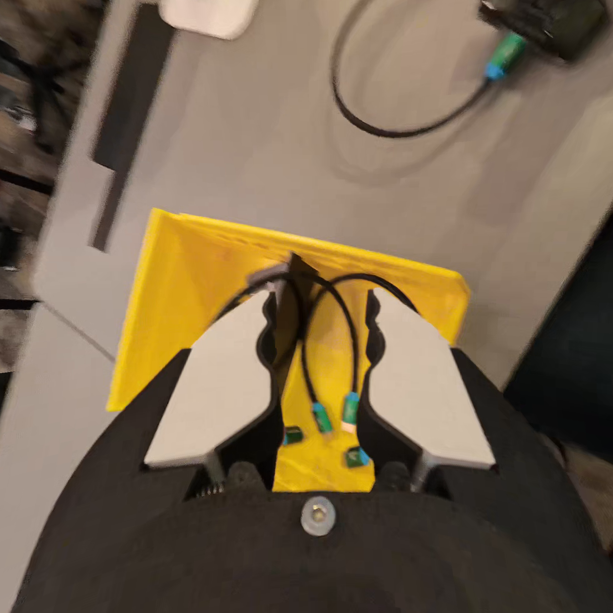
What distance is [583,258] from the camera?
0.258m

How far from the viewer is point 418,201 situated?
0.941ft

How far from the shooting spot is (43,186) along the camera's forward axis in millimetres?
1631

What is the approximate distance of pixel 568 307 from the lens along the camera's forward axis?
25.1 centimetres

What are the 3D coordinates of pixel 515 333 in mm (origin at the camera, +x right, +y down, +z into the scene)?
(187, 24, 245)

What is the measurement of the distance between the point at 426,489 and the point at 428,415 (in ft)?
0.052

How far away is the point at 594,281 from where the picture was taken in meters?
0.247

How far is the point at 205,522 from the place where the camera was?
48 mm

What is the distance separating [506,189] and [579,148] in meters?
0.058

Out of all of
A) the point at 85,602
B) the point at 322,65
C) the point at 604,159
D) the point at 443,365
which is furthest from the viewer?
the point at 322,65

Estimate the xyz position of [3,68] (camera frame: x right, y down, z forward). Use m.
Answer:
(-1.686, -1.330, 1.747)

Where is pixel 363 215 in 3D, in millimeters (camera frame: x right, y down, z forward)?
(62, -98, 310)

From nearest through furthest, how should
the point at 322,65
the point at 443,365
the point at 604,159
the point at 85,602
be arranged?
the point at 85,602 < the point at 443,365 < the point at 604,159 < the point at 322,65

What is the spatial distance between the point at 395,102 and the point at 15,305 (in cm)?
188.8

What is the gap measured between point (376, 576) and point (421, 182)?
31.4 cm

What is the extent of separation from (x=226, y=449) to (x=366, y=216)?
0.289m

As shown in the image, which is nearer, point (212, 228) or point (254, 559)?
point (254, 559)

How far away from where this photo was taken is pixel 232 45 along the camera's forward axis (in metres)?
0.399

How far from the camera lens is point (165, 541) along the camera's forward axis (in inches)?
1.81

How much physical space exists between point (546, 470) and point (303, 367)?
0.274 m

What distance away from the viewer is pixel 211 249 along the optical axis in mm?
353

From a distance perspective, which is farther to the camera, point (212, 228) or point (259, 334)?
point (212, 228)
